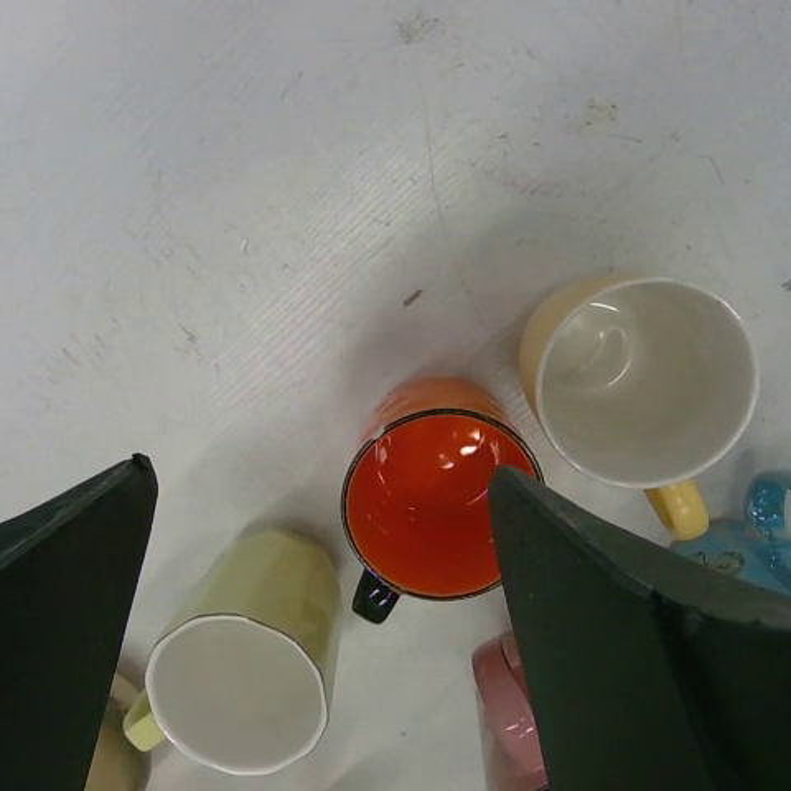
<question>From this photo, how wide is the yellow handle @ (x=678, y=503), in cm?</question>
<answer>1.8 centimetres.</answer>
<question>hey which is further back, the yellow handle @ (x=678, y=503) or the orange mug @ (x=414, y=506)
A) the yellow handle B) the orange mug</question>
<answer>B)</answer>
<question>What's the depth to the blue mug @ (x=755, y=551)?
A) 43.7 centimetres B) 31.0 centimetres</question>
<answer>B)</answer>
